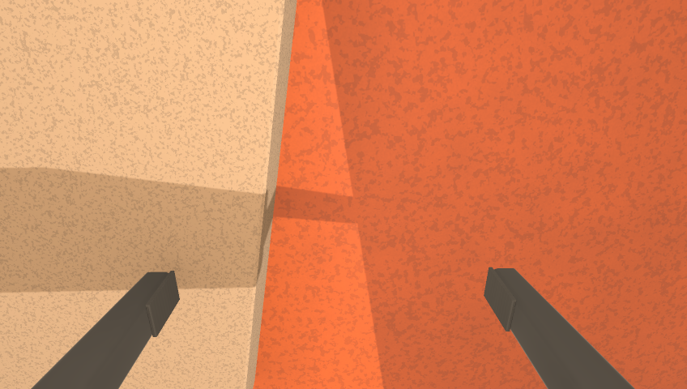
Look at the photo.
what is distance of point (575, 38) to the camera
12.2 cm
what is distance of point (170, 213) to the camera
10.4 cm
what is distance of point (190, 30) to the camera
8.7 cm
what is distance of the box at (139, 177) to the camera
10.0 cm
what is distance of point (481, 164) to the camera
13.7 cm
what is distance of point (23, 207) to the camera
10.1 cm
